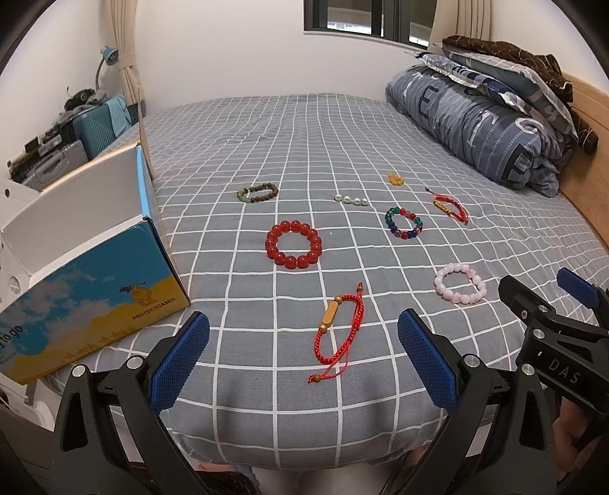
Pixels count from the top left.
[request] Looking at this photo, what's the depth of the surface at (358, 281) (cm)?
[reply] 24.4 cm.
[request] Determine the distance from the surface at (331, 69) to the surface at (358, 281). Give it in cm.
[reply] 120.2 cm.
[request] Is the gap between the camera and the surface at (367, 326) smaller than 40 cm? Write 1 for yes and 0 for no.
[reply] 1
[request] Pick the nearer of the surface at (246, 311) and the surface at (472, 111).
[reply] The surface at (246, 311).
